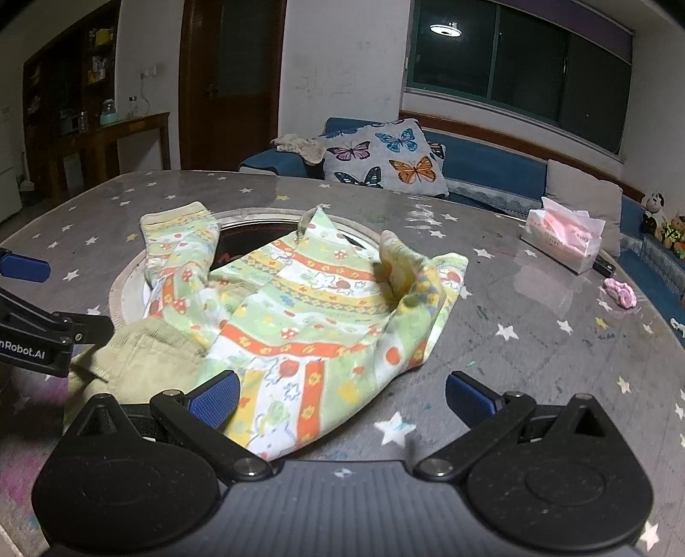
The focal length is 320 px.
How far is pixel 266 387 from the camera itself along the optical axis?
6.32 inches

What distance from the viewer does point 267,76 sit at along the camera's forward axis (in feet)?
5.980

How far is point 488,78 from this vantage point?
1928mm

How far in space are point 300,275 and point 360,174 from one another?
129.0 cm

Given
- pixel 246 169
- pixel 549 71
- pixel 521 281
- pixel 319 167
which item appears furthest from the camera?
pixel 549 71

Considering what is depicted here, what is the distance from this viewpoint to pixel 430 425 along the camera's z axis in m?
0.183

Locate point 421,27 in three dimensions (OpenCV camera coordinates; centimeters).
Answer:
(62.2, -212.4, 179.3)

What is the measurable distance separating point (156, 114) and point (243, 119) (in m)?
0.707

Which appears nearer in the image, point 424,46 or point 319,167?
point 319,167

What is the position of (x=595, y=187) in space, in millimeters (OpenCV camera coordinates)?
(1530, -656, 1388)

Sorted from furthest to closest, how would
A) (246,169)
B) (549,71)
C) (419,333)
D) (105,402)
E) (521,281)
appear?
(549,71)
(246,169)
(521,281)
(419,333)
(105,402)

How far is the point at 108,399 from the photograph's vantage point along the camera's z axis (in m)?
0.071

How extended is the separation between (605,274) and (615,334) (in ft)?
0.621

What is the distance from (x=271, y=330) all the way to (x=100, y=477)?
0.168 metres

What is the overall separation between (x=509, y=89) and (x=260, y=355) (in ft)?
9.288

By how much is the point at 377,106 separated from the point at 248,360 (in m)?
1.975

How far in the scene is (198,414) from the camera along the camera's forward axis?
0.307ft

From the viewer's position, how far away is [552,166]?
4.844 ft

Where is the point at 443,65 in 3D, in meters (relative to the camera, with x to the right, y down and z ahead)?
(0.802, -1.830, 1.953)

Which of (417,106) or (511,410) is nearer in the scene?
(511,410)

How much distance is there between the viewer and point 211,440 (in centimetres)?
6.4

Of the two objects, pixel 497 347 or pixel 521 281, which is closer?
pixel 497 347

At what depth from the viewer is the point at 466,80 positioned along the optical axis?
1.985m
